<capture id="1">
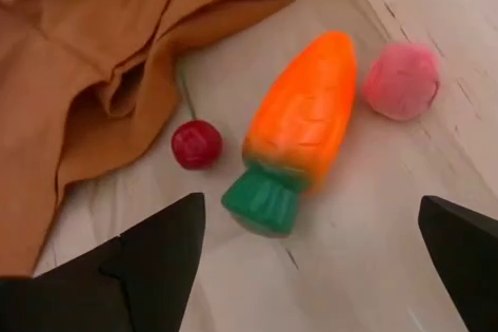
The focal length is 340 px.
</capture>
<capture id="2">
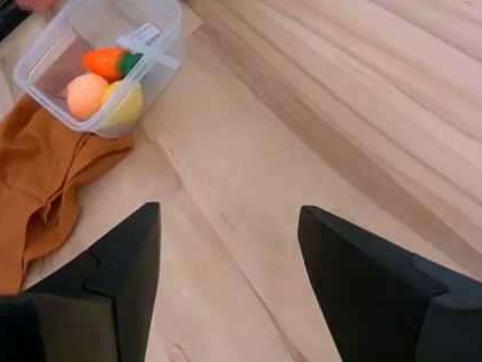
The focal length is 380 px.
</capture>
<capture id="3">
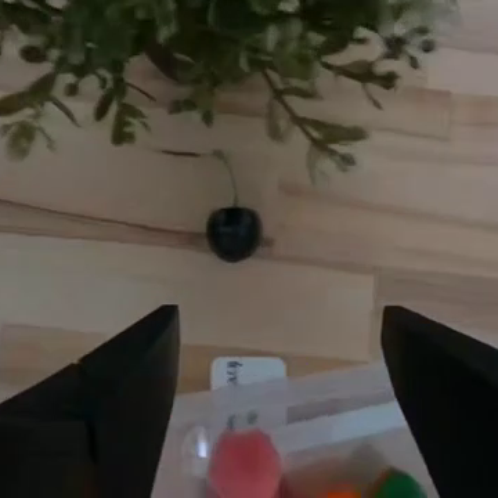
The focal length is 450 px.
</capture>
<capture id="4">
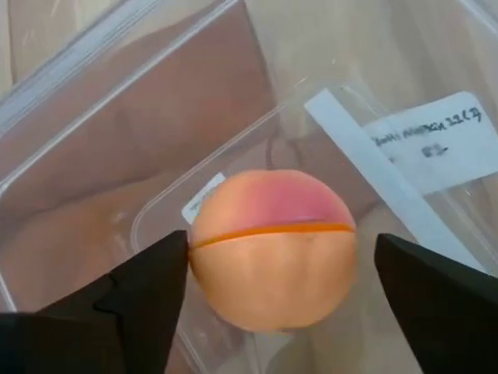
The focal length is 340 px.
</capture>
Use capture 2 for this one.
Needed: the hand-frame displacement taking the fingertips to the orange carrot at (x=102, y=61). 11.1 centimetres to the left; 0.6 centimetres up; 35.3 centimetres forward
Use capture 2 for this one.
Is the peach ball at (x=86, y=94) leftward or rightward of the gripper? Left
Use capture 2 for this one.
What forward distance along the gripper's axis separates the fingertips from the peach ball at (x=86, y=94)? 31.9 centimetres
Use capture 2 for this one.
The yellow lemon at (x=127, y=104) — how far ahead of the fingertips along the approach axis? 29.2 centimetres
